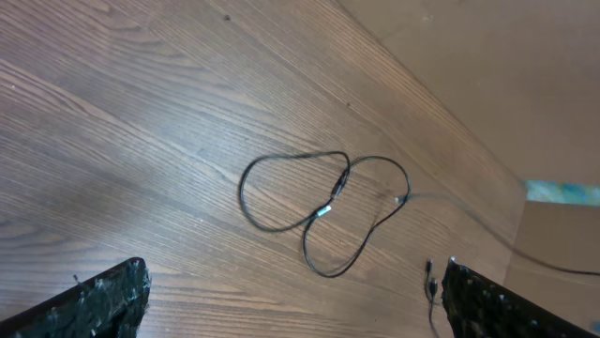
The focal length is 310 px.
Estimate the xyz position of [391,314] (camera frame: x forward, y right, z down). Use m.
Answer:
(0.670, 0.199, 0.321)

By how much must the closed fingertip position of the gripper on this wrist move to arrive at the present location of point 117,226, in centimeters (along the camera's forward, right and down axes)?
(30.7, -24.3, 4.2)

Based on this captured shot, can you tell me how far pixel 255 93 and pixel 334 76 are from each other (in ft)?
0.541

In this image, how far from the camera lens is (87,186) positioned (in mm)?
384

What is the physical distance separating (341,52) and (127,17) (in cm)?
35.7

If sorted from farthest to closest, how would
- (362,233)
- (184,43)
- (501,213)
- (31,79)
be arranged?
(501,213) > (362,233) > (184,43) > (31,79)

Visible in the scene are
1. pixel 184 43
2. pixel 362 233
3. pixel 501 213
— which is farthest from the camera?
pixel 501 213

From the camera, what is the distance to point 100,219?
0.393m

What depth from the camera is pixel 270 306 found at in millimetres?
519

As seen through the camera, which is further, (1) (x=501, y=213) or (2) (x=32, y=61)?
(1) (x=501, y=213)

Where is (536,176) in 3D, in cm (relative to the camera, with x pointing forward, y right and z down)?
(87.4, 68.2, 1.9)

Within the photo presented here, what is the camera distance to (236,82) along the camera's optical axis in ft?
1.566

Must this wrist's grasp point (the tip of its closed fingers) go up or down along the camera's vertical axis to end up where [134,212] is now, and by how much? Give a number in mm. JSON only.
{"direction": "down", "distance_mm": 25}

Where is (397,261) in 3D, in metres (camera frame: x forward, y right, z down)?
(0.673, 0.212, 0.203)

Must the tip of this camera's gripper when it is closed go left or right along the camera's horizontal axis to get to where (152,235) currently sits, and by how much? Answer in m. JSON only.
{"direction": "left", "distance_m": 0.207}

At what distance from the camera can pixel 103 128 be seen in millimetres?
390

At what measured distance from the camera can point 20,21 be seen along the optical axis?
0.347 meters

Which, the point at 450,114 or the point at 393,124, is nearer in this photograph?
the point at 393,124

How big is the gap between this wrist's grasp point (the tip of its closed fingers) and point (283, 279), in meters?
0.464

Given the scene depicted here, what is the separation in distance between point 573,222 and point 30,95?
1214mm

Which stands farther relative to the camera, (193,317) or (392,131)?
(392,131)

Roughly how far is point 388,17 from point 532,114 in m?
0.377

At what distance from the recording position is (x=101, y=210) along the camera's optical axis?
1.289 feet

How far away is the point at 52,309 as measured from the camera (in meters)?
0.063

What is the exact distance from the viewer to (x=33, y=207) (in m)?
0.358

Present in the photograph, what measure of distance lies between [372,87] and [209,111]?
0.336 meters

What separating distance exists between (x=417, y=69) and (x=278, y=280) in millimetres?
521
